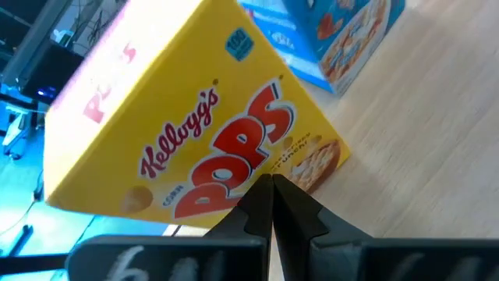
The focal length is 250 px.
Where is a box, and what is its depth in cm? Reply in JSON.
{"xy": [184, 114], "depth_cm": 6.9}
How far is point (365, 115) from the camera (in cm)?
15.0
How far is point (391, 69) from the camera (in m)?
0.150
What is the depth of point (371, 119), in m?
0.147
